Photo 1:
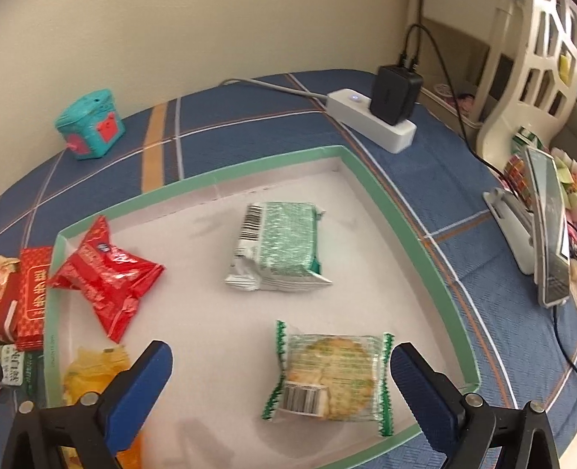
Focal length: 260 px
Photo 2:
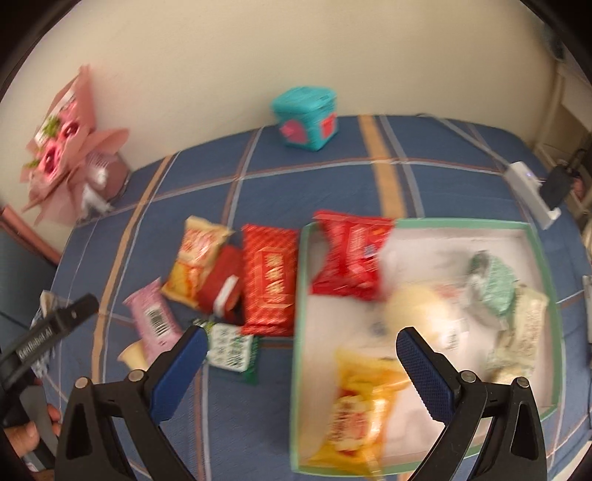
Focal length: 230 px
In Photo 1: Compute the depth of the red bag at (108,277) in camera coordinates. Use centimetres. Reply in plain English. The red bag at (108,277) sits 14.8 cm from the camera.
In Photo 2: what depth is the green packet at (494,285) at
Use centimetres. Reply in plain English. The green packet at (494,285) has a depth from the camera of 15.8 cm.
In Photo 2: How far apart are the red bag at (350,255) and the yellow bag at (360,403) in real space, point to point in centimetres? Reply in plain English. The direct distance between the red bag at (350,255) and the yellow bag at (360,403) works out to 11.5 cm.
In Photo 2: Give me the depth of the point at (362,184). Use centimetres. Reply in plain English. The point at (362,184) is at a depth of 27.2 cm.
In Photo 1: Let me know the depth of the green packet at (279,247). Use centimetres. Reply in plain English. The camera's distance to the green packet at (279,247) comes out to 17.1 cm.
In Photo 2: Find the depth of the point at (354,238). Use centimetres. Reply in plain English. The estimated depth of the point at (354,238) from the camera is 18.8 cm.
